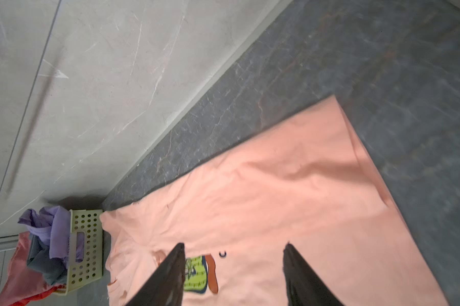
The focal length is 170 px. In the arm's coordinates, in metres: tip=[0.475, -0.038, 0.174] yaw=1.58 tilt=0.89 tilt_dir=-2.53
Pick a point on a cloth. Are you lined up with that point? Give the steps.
Cloth: pixel (297, 187)
Spot straight below the gripper: (303, 218)
Offset right in the image ≈ -0.005 m
Offset up in the image ≈ 0.037 m
Image right, in the arm's axes = (cos(yaw), sin(yaw)) = (cos(1.58), sin(1.58)) = (-0.009, 1.000)
Image up, in the arm's axes = (-sin(yaw), cos(yaw)) = (-1.000, -0.009)
Move = offset right × image right + offset up × image up = -0.005 × (-0.009, 1.000) + 0.037 × (-1.000, -0.009) = (-0.037, -0.005) m
Target = tip + move = (0.475, -0.038) + (-0.037, -0.005) = (0.438, -0.043) m
Distance to move = √((-0.037)² + (-0.005)²) = 0.037 m
Lined up (within 0.02 m)? 0.037 ≥ 0.02, so no
